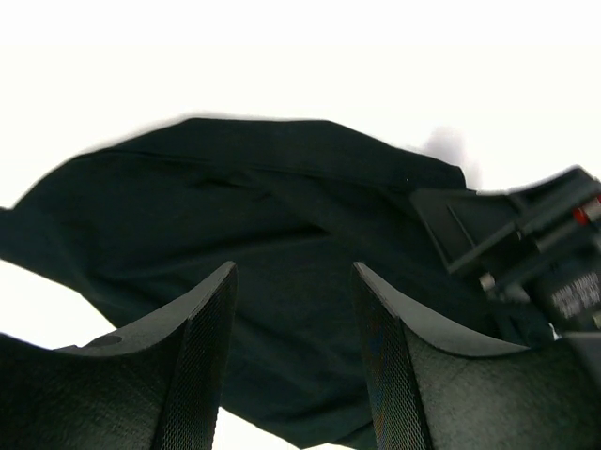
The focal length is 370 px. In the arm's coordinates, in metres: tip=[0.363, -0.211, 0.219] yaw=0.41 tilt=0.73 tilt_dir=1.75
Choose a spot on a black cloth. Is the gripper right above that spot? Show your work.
Black cloth: pixel (295, 201)
Going straight down, the gripper lands at: (250, 210)
Error right in the picture ≈ 0.039 m
Error up in the picture ≈ 0.009 m
Picture right, in the arm's axes = (cos(yaw), sin(yaw)) = (cos(0.41), sin(0.41)) = (0.917, 0.399)
Picture up, in the arm's axes = (-sin(yaw), cos(yaw)) = (-0.399, 0.917)
Move = error right * picture right + error up * picture up = 0.039 * (0.917, 0.399) + 0.009 * (-0.399, 0.917) = (0.032, 0.024) m
Goal = tip + move = (0.363, -0.211) + (0.032, 0.024) = (0.395, -0.187) m
Distance to move = sqrt(0.032^2 + 0.024^2) = 0.040 m
Lined up (within 0.02 m)? 0.040 >= 0.02, so no
